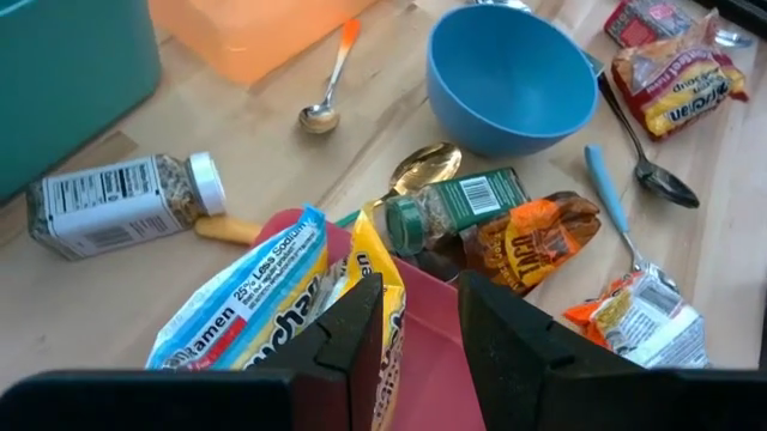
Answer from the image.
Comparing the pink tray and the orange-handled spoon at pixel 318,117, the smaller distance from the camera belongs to the pink tray.
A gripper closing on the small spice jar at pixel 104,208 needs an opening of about five centimetres.
